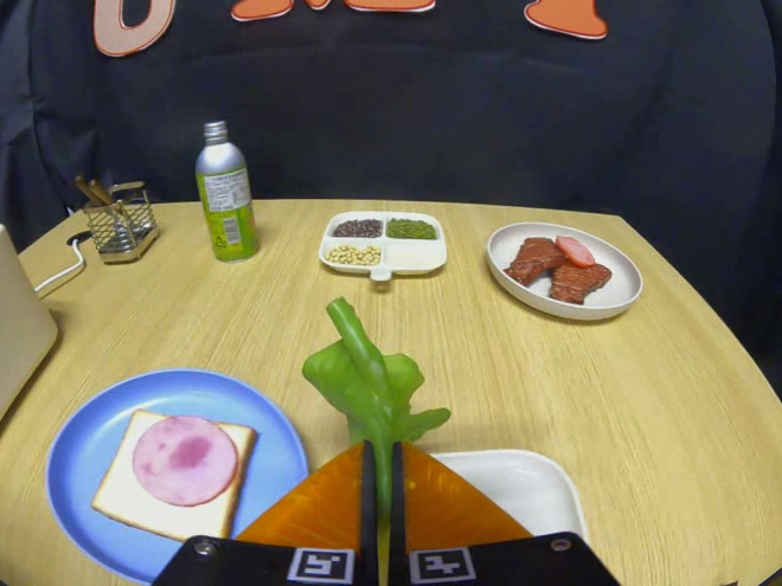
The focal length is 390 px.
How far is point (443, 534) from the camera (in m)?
0.079
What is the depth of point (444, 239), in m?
0.554
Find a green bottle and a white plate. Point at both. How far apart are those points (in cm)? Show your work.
Green bottle: at (218, 162), depth: about 40.5 cm
White plate: at (408, 253), depth: about 48.1 cm
Difference in the image plane: about 25.4 cm
Depth difference = 48.1 - 40.5 = 7.6 cm
Distance = sqrt(difference in the image plane^2 + depth difference^2) = sqrt(25.4^2 + 7.6^2) = 26.5 cm
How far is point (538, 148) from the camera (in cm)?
63.1
